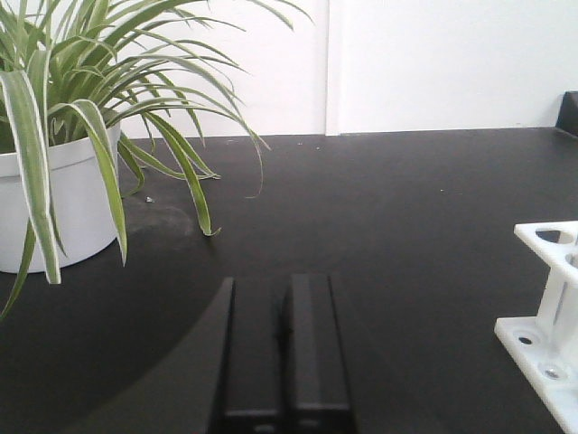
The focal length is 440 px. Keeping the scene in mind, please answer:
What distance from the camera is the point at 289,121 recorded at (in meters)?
0.845

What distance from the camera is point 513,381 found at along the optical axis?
31.5cm

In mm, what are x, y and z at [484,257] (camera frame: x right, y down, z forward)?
(210, 60, 458)

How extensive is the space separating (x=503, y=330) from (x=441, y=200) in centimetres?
25.7

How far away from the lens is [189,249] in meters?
0.480

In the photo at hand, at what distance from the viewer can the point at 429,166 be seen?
0.690m

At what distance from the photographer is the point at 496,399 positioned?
0.303 m

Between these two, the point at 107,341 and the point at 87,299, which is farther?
the point at 87,299

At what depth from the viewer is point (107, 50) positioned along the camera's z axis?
41.0 centimetres

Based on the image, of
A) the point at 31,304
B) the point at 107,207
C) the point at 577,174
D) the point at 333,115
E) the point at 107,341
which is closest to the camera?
the point at 107,341

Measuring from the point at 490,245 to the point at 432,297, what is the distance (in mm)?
124

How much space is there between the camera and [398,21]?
0.777m

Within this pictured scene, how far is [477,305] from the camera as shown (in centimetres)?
38.9

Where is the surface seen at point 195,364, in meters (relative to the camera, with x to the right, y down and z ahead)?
(-0.015, 0.030, 0.080)

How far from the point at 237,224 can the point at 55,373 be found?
250mm

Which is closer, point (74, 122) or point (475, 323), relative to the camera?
point (475, 323)

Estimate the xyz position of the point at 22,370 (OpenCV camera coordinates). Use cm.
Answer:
(-19.0, 12.7, 33.1)

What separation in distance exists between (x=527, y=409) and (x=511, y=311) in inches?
3.97

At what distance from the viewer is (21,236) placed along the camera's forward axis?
41.5 centimetres

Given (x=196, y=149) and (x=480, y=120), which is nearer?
(x=196, y=149)

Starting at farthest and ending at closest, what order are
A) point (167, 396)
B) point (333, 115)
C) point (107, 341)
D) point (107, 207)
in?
point (333, 115)
point (107, 207)
point (107, 341)
point (167, 396)

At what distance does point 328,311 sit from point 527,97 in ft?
2.960
